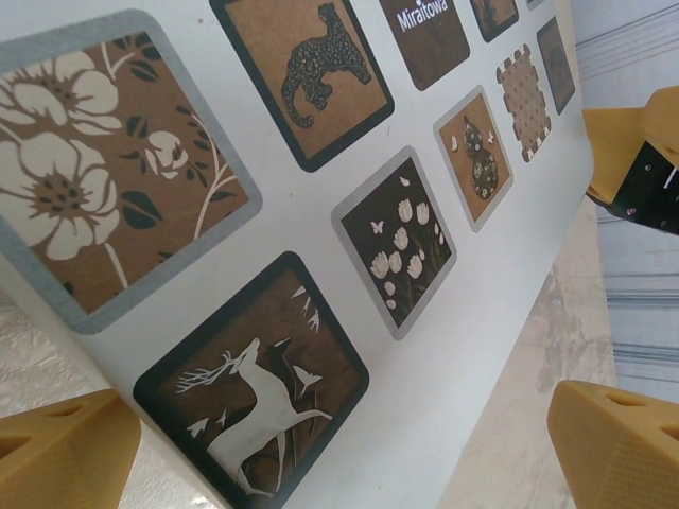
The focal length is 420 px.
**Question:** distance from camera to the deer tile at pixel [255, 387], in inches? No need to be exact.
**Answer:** Approx. 3 in

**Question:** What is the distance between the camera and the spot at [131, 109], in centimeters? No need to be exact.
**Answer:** Approx. 7 cm

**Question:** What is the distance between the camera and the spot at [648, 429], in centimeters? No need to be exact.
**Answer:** Approx. 7 cm

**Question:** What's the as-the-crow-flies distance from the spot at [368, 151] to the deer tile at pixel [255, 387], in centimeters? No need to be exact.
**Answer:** Approx. 6 cm

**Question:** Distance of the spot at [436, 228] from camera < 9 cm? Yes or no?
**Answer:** No

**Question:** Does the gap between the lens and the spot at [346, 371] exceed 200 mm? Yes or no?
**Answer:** No

